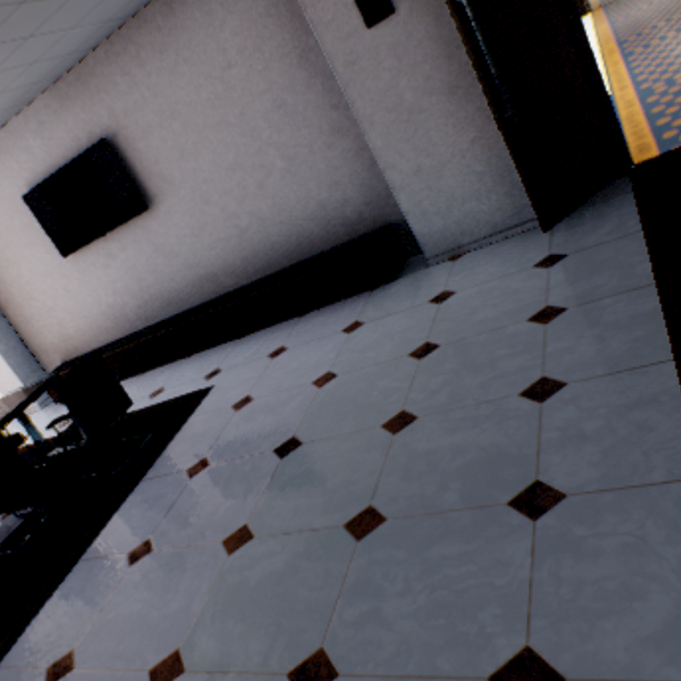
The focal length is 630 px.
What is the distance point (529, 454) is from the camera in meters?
2.78

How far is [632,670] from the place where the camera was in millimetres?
1823

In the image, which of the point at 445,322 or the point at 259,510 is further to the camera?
the point at 445,322

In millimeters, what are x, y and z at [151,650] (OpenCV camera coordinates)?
(-867, 1403, 2757)

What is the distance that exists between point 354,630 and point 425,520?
1.86 ft

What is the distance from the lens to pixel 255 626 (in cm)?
260

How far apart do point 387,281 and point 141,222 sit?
2.78 meters

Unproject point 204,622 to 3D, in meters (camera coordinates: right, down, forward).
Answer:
(-0.62, 1.26, 2.76)

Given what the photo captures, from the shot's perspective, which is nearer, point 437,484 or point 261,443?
point 437,484

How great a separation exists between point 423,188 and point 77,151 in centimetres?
362

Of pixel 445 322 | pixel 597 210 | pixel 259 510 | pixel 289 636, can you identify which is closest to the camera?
pixel 289 636

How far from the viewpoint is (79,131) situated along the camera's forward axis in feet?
20.1

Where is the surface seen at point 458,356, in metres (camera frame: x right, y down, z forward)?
(0.66, 0.09, 3.82)

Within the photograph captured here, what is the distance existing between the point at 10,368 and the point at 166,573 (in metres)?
5.65

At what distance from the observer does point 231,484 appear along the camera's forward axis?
3.75 metres

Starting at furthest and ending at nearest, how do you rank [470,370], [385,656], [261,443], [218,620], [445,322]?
[445,322], [261,443], [470,370], [218,620], [385,656]

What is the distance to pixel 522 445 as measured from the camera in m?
2.86

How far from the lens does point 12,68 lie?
4.67m

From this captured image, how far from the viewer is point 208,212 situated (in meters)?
6.21

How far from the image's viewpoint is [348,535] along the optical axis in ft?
9.33

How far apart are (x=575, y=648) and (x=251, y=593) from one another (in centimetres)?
139

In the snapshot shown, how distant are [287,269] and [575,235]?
8.78 feet

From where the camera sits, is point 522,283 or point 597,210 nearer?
point 522,283
